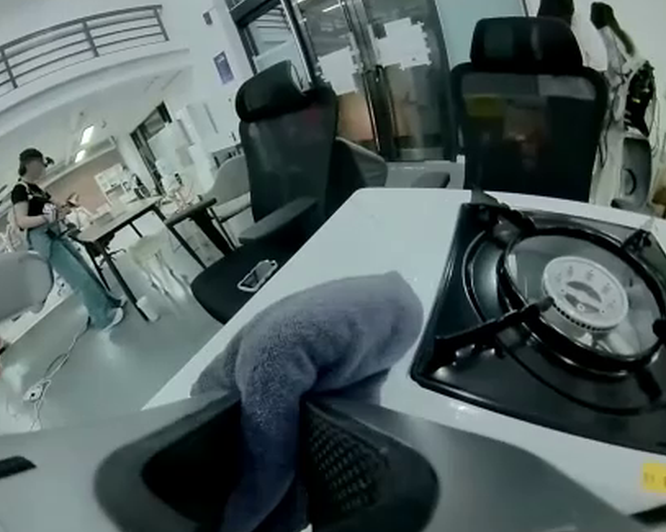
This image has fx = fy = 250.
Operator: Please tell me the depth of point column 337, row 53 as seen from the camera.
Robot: about 8.4 feet
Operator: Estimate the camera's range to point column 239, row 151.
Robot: about 12.3 feet
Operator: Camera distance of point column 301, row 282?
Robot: about 1.1 feet
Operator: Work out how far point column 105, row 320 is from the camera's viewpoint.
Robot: about 5.1 feet
